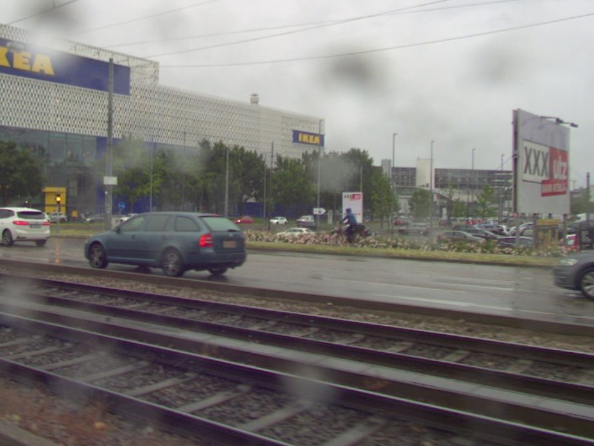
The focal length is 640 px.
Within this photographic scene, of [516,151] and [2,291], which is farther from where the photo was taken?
[516,151]

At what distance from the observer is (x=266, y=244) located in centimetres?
1366

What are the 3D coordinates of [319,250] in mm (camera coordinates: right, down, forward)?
(874, 1173, 29102)

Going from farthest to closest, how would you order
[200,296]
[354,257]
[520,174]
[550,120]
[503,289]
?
1. [550,120]
2. [520,174]
3. [354,257]
4. [503,289]
5. [200,296]

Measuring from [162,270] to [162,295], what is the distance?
1.68 m

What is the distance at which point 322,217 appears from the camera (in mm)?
76495

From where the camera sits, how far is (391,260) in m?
25.9

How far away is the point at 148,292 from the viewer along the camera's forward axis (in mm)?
12773

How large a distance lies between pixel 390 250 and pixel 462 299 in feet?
60.4

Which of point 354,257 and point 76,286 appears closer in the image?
point 76,286

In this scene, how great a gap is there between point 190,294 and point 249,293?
1374 mm

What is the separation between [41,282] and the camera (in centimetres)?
1456

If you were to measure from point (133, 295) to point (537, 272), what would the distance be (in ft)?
50.2

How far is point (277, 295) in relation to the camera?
37.1ft

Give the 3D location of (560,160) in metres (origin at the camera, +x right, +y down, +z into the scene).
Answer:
(12.20, -2.96, 33.56)

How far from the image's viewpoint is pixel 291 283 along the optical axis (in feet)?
48.6

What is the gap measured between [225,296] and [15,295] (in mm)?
4575

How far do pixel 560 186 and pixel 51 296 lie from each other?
27488 millimetres

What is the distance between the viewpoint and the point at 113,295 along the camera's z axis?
40.2 ft

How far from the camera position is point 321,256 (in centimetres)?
2755

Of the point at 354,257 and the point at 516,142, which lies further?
the point at 516,142

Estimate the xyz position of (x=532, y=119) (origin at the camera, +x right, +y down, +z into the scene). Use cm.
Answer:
(991, -442, 3008)

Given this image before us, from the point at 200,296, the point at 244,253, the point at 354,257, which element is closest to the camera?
the point at 200,296
